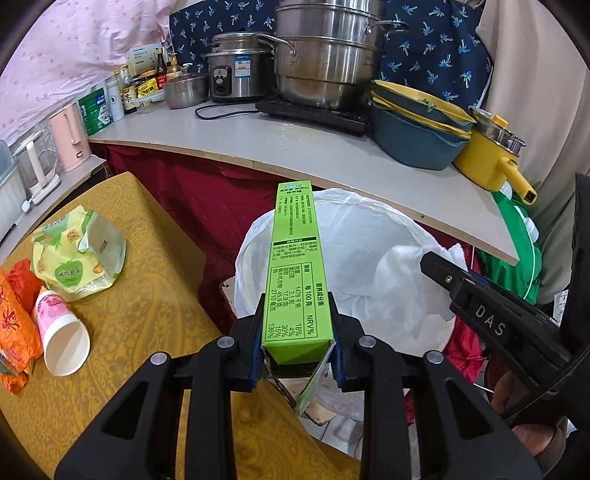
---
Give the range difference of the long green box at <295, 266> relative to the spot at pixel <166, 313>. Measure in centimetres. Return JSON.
{"value_cm": -8.6}
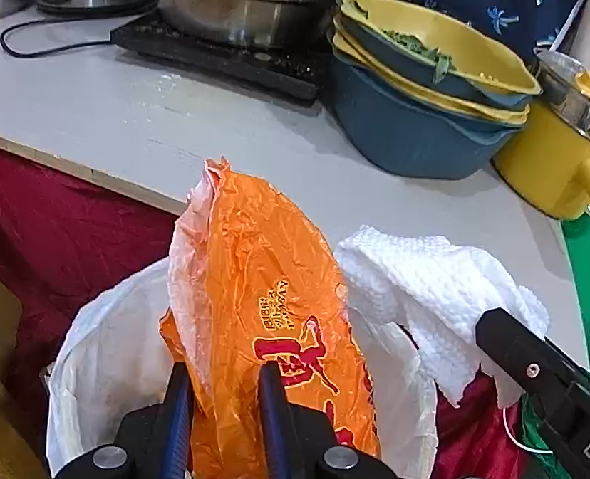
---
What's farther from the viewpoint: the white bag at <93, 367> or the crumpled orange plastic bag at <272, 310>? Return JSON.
{"value": "white bag"}
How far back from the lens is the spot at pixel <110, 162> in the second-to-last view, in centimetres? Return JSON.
{"value_cm": 64.7}
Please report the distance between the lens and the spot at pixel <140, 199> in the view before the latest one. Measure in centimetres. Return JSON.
{"value_cm": 33.2}
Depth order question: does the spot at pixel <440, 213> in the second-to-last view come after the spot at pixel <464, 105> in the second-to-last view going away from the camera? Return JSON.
{"value": false}
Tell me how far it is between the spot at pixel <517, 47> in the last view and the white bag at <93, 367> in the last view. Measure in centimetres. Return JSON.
{"value_cm": 71.1}
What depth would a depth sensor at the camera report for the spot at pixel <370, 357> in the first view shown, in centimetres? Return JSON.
{"value_cm": 6.9}
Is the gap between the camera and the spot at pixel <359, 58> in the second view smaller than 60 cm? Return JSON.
{"value": true}
